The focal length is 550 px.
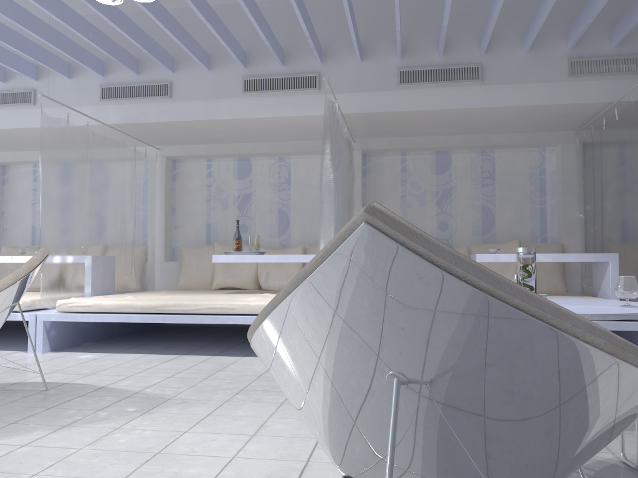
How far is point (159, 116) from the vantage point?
5163 millimetres

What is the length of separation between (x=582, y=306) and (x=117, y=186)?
461 cm

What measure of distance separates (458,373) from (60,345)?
4.17 meters

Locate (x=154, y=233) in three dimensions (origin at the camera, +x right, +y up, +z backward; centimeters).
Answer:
(-181, 7, -608)

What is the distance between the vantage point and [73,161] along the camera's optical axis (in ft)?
15.3

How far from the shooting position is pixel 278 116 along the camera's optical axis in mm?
4983

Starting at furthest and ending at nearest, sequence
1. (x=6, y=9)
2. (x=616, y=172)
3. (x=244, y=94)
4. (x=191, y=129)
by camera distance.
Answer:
(x=191, y=129) > (x=244, y=94) > (x=616, y=172) > (x=6, y=9)

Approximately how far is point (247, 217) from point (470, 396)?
5442 millimetres

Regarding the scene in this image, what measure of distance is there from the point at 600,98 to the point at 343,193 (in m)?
2.26

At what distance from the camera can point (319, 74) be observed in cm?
493

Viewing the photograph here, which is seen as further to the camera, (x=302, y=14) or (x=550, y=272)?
(x=550, y=272)

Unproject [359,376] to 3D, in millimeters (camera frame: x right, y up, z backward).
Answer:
(71, -244, -977)

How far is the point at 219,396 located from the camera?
2775mm

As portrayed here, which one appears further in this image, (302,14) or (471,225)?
(471,225)

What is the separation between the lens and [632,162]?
4124 millimetres

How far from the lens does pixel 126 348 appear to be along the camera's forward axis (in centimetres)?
437

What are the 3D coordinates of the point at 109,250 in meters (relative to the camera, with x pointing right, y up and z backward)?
(-1.96, -0.11, -5.18)

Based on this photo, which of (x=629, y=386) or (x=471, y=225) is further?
(x=471, y=225)

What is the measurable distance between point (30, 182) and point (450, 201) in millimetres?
4956

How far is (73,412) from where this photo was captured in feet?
8.11

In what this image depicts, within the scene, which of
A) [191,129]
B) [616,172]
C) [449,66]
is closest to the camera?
[616,172]

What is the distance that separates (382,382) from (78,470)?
4.28ft

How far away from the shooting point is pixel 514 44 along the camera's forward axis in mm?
4679
